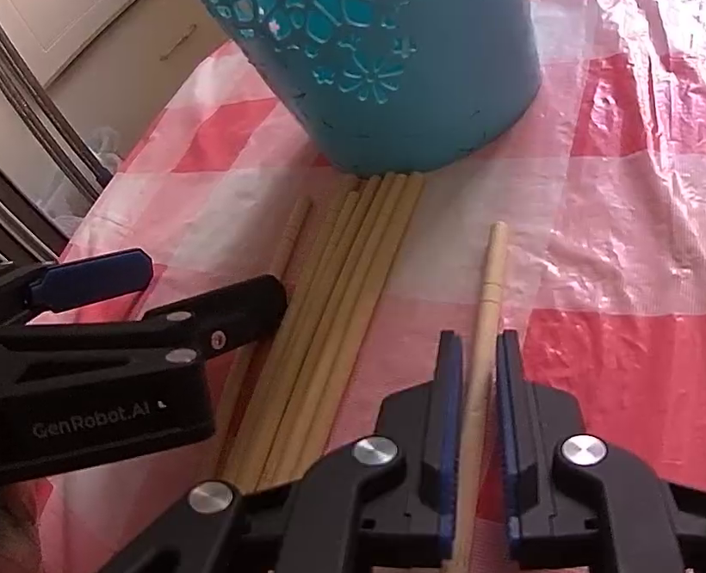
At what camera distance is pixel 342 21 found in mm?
137

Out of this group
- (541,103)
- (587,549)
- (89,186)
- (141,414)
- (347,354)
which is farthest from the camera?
(89,186)

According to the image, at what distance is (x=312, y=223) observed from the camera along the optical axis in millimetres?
200

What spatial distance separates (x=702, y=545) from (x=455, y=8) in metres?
0.147

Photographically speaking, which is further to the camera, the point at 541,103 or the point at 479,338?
the point at 541,103

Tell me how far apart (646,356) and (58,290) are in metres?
0.197

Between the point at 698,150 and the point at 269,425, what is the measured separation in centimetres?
15.3

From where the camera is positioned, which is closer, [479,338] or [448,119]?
[479,338]

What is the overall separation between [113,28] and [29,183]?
1.328 ft

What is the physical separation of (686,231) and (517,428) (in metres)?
0.078

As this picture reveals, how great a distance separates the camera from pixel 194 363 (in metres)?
0.111

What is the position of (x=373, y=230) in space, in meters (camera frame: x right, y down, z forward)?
(0.007, -0.019, 0.177)

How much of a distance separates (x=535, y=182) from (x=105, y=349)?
0.133 m

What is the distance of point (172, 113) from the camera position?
0.333 m

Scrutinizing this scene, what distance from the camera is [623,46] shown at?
17.1 centimetres

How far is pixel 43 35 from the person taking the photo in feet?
2.996

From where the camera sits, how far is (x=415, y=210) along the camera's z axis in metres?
0.177

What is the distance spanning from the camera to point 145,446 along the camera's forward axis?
109mm

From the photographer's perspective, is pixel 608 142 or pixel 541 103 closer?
pixel 608 142

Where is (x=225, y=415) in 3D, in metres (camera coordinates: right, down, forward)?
(-0.042, 0.042, 0.164)

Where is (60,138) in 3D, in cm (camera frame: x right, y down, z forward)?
(-40.7, -17.8, 62.0)

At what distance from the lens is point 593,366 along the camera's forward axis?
11.6 cm

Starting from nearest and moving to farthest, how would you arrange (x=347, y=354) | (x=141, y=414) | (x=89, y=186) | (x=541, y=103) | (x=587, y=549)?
(x=587, y=549) < (x=141, y=414) < (x=347, y=354) < (x=541, y=103) < (x=89, y=186)
